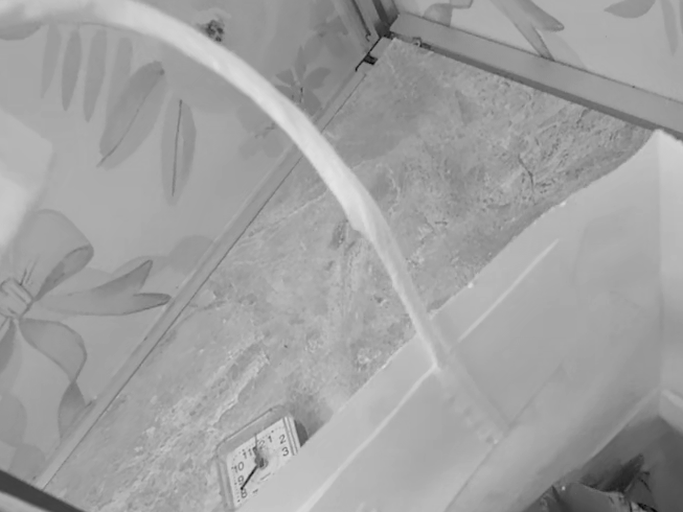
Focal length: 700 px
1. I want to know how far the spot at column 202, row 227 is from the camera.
Judging by eye, the spot at column 202, row 227 is 67.9 centimeters from the camera.
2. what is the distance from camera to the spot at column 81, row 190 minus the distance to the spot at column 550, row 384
The range offset of the spot at column 81, row 190 beyond the spot at column 550, row 384 is 39.8 centimeters.
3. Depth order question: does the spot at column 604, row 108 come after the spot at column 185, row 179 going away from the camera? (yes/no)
No
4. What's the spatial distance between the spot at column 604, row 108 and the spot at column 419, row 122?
The distance from the spot at column 604, row 108 to the spot at column 419, row 122 is 14.7 centimeters.
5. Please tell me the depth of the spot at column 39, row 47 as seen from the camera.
The distance from the camera to the spot at column 39, row 47 is 54.1 centimeters.
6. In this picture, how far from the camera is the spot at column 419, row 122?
The camera sees the spot at column 419, row 122 at a depth of 59.3 centimeters.
